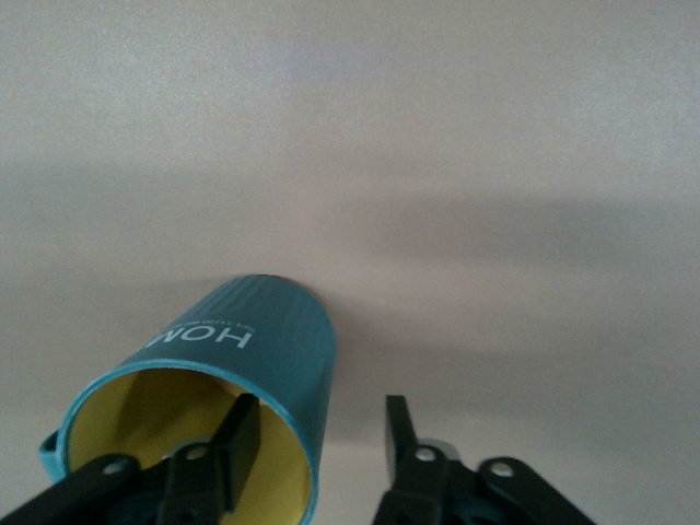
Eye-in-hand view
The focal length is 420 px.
### From the camera's point of view, is point (156, 32) more than 80 mm away? (Y/N)
Y.

### From the camera's point of view, is point (258, 211) more than 100 mm away? (Y/N)
Y.

### From the camera's point of view, is point (92, 457) more than 80 mm away? (Y/N)
Y.

### From the camera's point of view, is point (385, 164) more than 400 mm away? (Y/N)
N.

